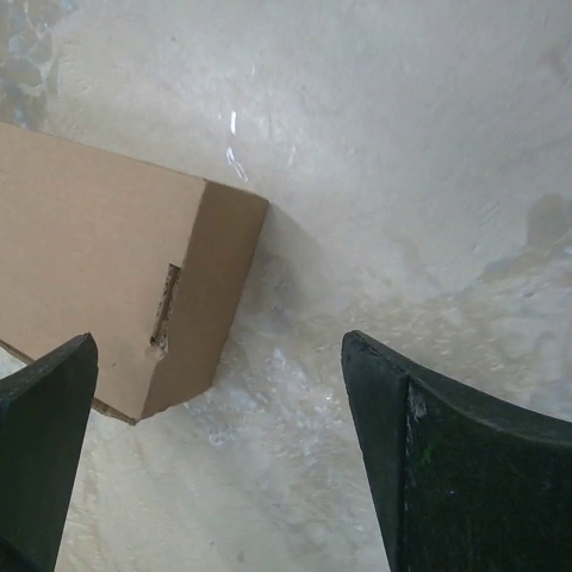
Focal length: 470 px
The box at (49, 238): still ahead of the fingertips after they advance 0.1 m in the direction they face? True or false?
False
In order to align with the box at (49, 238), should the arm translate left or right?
Left
